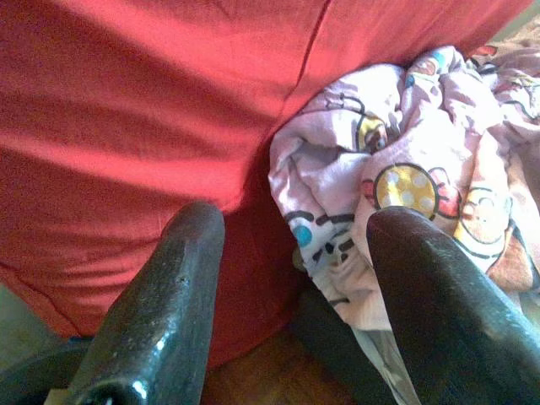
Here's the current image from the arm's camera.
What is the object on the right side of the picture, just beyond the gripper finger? It is a crumpled pale pink cloth printed with cartoon-like designs.
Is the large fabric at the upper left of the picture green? No, it is red.
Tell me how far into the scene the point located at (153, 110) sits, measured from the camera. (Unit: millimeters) That's 205 millimetres.
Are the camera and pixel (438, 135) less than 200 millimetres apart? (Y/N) N
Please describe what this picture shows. Two dark gripper fingers are positioned before a large expanse of red fabric and a crumpled pale pink cloth with a colourful printed pattern.
